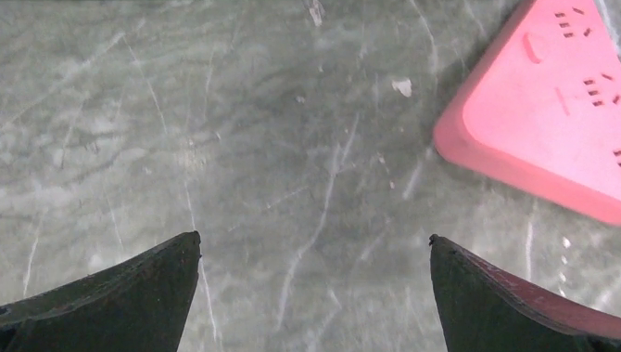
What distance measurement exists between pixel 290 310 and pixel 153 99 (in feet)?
0.483

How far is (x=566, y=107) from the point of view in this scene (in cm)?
20.6

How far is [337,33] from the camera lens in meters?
0.255

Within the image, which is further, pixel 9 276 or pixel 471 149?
pixel 9 276

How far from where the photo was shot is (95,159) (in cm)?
23.7

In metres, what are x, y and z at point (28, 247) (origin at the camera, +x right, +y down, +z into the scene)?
(-0.157, 0.040, 0.227)

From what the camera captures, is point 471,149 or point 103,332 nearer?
point 103,332

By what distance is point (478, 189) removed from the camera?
236 millimetres

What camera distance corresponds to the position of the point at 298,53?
0.252 metres

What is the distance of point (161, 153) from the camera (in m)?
0.238

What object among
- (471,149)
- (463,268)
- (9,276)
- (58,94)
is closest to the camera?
(463,268)

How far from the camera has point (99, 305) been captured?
8.6 centimetres

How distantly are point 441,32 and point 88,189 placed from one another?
23.4cm

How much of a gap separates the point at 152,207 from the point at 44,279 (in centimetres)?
6.9

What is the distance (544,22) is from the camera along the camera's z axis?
0.217 m

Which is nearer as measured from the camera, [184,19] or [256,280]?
[256,280]

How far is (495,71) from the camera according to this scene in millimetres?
202

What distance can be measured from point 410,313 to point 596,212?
0.119m

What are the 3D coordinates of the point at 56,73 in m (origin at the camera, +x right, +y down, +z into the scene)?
(-0.151, -0.060, 0.247)

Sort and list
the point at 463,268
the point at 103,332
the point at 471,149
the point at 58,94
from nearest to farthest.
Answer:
the point at 103,332
the point at 463,268
the point at 471,149
the point at 58,94

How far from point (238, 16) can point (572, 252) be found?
250mm

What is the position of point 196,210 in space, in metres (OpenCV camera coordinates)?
(-0.065, 0.020, 0.232)

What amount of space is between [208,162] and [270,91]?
5.6 centimetres
